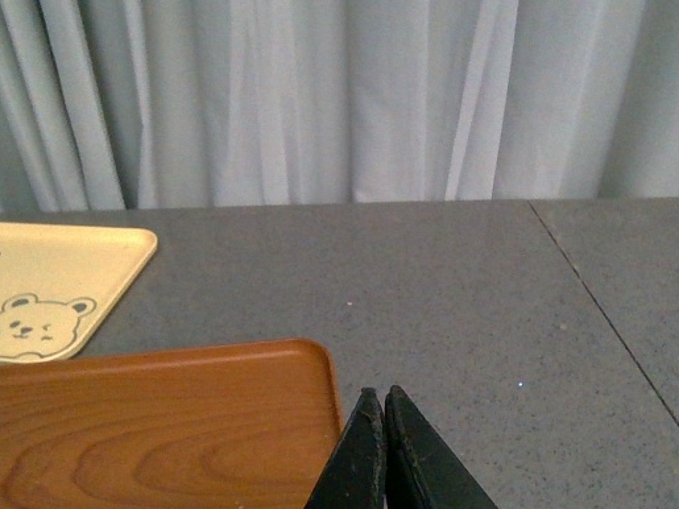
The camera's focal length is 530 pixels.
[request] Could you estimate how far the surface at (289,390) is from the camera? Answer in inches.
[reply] The depth is 16.0 in.
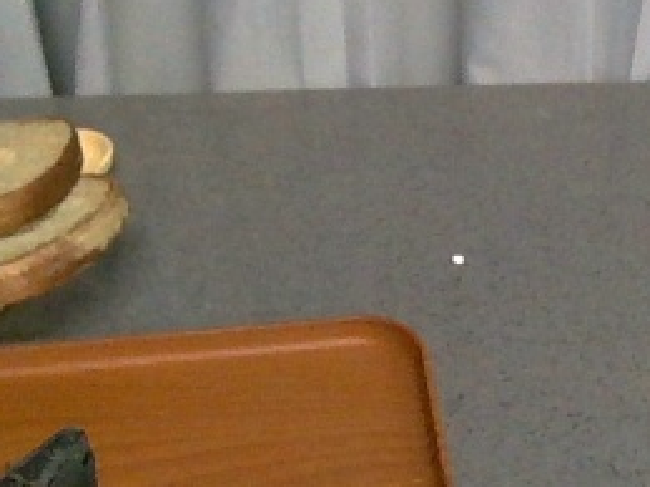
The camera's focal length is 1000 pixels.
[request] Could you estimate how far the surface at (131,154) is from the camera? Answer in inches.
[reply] The depth is 25.8 in.
